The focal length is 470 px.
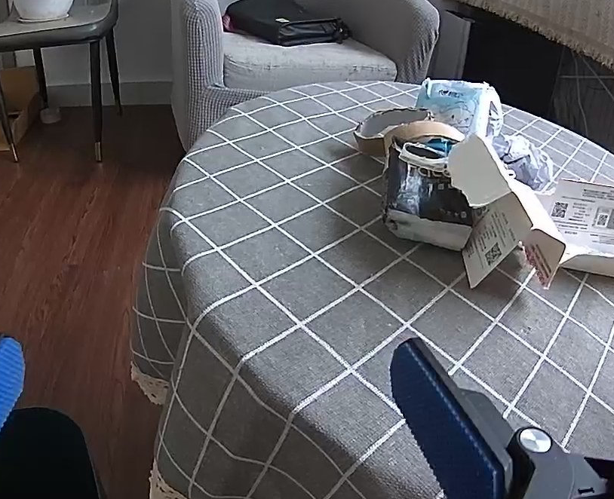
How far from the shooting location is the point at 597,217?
273 millimetres

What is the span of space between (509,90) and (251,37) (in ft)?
3.313

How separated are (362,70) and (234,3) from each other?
0.535 meters

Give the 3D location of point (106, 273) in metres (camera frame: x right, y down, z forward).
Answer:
(-0.432, 0.057, 0.944)

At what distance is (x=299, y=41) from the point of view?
1.222 meters

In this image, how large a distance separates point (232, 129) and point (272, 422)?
0.814 ft

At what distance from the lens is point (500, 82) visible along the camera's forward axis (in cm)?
157.5

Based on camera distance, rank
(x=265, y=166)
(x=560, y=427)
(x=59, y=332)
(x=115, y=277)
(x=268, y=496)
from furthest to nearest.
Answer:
(x=115, y=277) → (x=59, y=332) → (x=265, y=166) → (x=268, y=496) → (x=560, y=427)

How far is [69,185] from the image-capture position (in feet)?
3.892

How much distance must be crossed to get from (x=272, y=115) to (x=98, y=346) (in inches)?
24.27

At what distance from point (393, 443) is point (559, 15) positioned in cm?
132.3

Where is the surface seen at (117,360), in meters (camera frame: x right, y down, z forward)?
(-0.335, 0.209, 0.777)

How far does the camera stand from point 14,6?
1083mm

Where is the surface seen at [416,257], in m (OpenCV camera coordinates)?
(0.063, 0.005, 0.262)

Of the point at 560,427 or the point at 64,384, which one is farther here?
the point at 64,384

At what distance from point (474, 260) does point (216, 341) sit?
0.486ft

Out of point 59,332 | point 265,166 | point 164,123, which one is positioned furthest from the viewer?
point 164,123

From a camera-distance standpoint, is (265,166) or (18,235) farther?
(18,235)

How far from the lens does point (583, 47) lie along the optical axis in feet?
3.226

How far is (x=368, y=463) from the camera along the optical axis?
16.0 centimetres

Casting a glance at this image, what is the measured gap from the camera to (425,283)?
0.245 meters

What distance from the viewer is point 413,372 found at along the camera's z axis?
10.7 cm

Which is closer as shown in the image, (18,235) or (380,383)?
(380,383)
